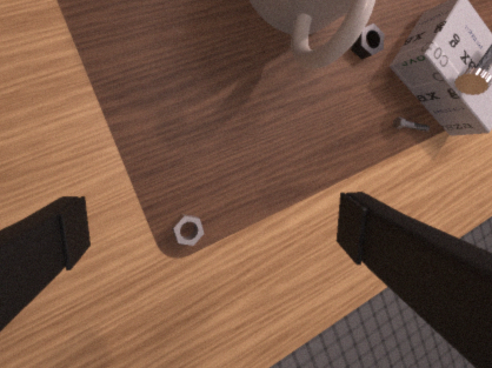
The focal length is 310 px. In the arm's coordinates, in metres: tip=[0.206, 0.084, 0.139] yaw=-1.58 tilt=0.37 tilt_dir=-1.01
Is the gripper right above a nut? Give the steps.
Nut: at (192, 235)
Where the gripper would land: (177, 199)
Offset right in the image ≈ 0.007 m
Offset up in the image ≈ -0.022 m
Image right, in the arm's axes = (cos(yaw), sin(yaw)) = (cos(-1.58), sin(-1.58)) = (-0.009, -1.000)
Image up, in the arm's axes = (-sin(yaw), cos(yaw)) = (1.000, -0.009)
Move = offset right * image right + offset up * image up = 0.007 * (-0.009, -1.000) + (-0.022) * (1.000, -0.009) = (-0.022, -0.007) m
New position = tip + move = (0.206, 0.084) + (-0.022, -0.007) = (0.184, 0.077) m
Distance to move = sqrt((-0.022)^2 + (-0.007)^2) = 0.023 m
Lined up (within 0.02 m)? 0.023 >= 0.02, so no
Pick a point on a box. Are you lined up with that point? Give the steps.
Box: at (443, 60)
Where the gripper would land: (177, 199)
Offset right in the image ≈ 0.178 m
Offset up in the image ≈ 0.088 m
Image right, in the arm's axes = (cos(yaw), sin(yaw)) = (cos(-1.58), sin(-1.58)) = (-0.009, -1.000)
Image up, in the arm's axes = (-sin(yaw), cos(yaw)) = (1.000, -0.009)
Move = offset right * image right + offset up * image up = 0.178 * (-0.009, -1.000) + 0.088 * (1.000, -0.009) = (0.086, -0.179) m
New position = tip + move = (0.206, 0.084) + (0.086, -0.179) = (0.292, -0.095) m
Distance to move = sqrt(0.086^2 + (-0.179)^2) = 0.199 m
Lined up (within 0.02 m)? 0.199 >= 0.02, so no
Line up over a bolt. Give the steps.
Bolt: at (409, 125)
Where the gripper would land: (177, 199)
Offset right in the image ≈ 0.176 m
Offset up in the image ≈ 0.047 m
Image right, in the arm's axes = (cos(yaw), sin(yaw)) = (cos(-1.58), sin(-1.58)) = (-0.009, -1.000)
Image up, in the arm's axes = (-sin(yaw), cos(yaw)) = (1.000, -0.009)
Move = offset right * image right + offset up * image up = 0.176 * (-0.009, -1.000) + 0.047 * (1.000, -0.009) = (0.045, -0.176) m
New position = tip + move = (0.206, 0.084) + (0.045, -0.176) = (0.251, -0.092) m
Distance to move = sqrt(0.045^2 + (-0.176)^2) = 0.182 m
Lined up already (within 0.02 m)? 0.182 >= 0.02, so no
